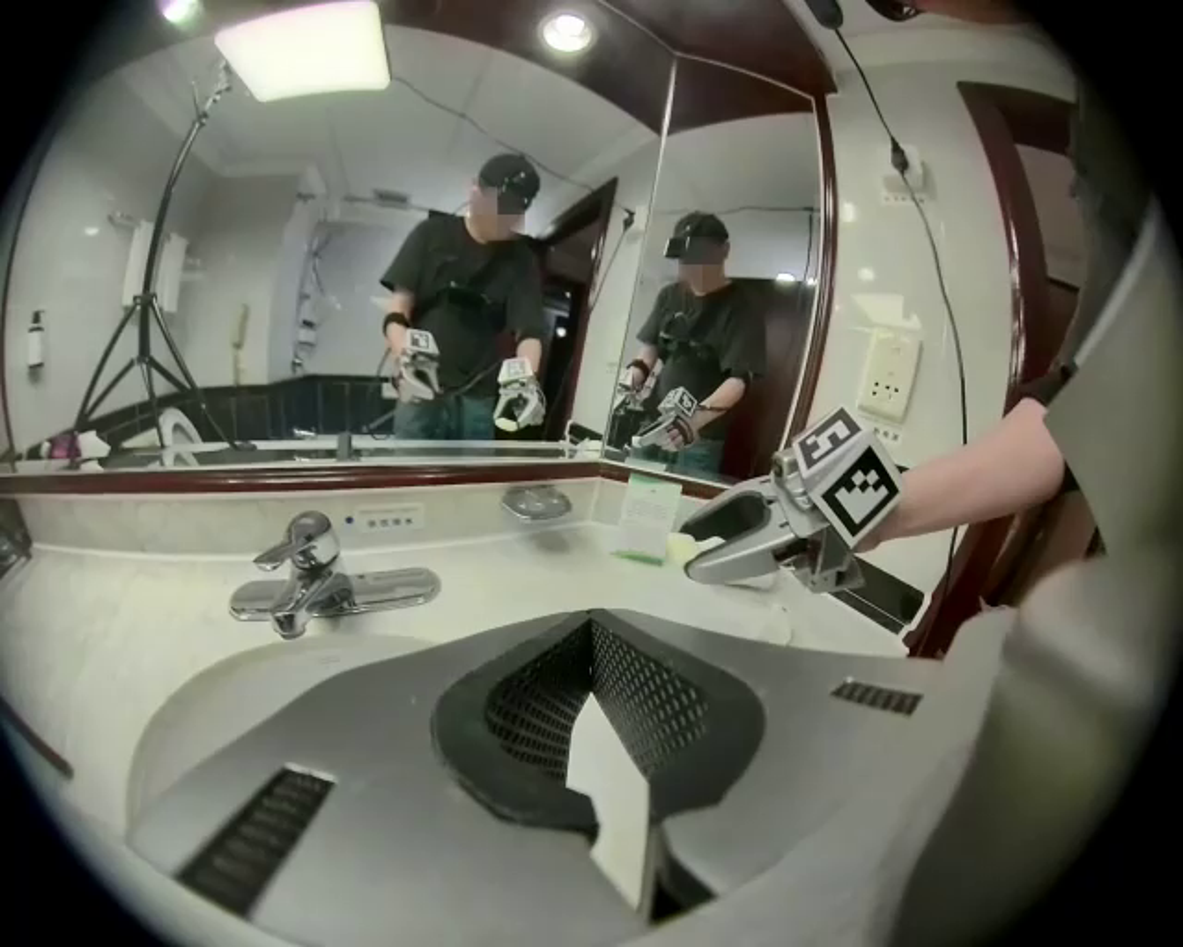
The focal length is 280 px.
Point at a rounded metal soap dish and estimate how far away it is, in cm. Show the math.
Location: (536, 504)
Endpoints: (501, 503), (570, 503)
Span in pixels = 570 - 501 = 69 px
Actual span ~ 10.9 cm
Distance from the camera = focal length * actual span / span in pixels = 280 * 10.9 / 69 = 44.2 cm
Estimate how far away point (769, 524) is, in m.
0.20
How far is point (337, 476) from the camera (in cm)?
29.1
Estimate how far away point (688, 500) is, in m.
0.52
